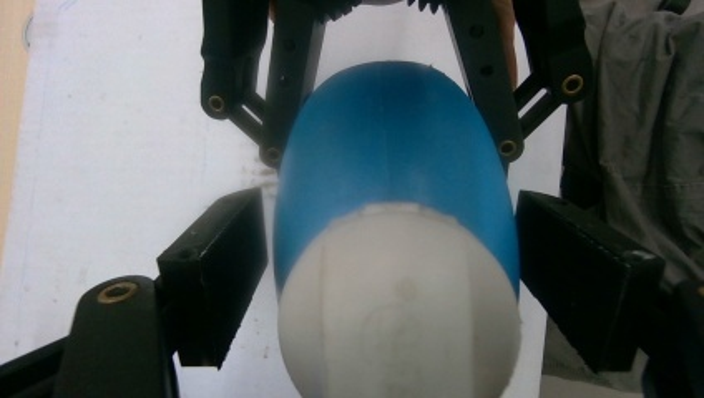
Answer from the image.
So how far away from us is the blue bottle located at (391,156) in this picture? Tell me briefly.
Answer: About 2.4 inches.
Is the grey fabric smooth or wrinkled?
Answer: Wrinkled
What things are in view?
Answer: Blue and white rounded object, black gripper fingers, white surface, grey fabric
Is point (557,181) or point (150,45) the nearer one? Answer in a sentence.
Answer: Point (557,181) is closest.
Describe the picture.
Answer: A black robotic gripper surrounds a rounded blue object with a white end, above a white surface with grey fabric at the right.
